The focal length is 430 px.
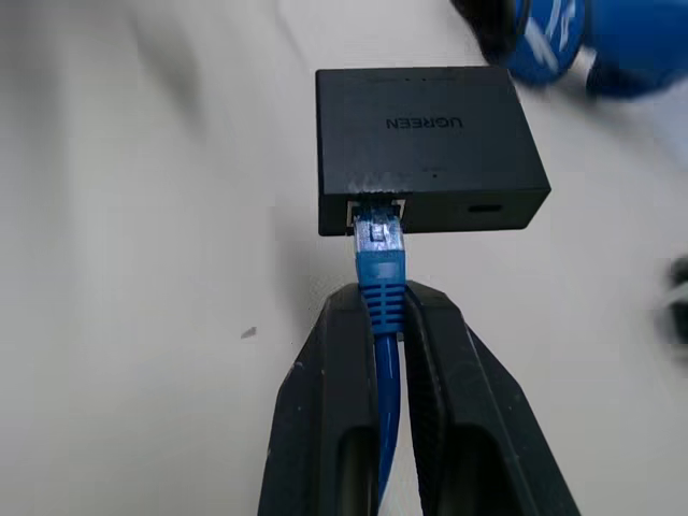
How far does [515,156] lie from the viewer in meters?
0.103

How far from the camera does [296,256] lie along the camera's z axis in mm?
176

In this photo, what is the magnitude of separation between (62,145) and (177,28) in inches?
3.84

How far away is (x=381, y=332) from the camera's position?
0.304ft

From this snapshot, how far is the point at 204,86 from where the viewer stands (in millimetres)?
202

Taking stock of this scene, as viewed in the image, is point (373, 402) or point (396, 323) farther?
point (396, 323)

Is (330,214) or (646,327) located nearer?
(330,214)

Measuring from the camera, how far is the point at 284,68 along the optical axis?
0.787 feet

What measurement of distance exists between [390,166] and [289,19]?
0.718 ft

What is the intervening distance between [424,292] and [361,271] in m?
0.015

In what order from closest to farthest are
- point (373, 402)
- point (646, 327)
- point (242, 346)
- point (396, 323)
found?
point (373, 402) → point (396, 323) → point (242, 346) → point (646, 327)

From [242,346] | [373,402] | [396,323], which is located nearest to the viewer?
[373,402]

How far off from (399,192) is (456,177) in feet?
0.046

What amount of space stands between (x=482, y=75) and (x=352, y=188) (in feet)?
0.174

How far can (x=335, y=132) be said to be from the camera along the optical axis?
10.5 cm

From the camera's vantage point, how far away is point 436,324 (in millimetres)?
75

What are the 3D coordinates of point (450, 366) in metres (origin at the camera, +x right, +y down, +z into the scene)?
(0.017, 0.016, 0.066)

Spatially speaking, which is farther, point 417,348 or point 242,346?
point 242,346

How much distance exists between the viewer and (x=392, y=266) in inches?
3.81

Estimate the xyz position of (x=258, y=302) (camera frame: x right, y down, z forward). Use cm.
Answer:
(-3.0, 1.6, 15.7)

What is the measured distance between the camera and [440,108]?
109 mm

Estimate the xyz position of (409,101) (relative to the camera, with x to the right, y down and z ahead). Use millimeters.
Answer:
(18, -41, 110)

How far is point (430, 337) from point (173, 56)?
0.641 feet
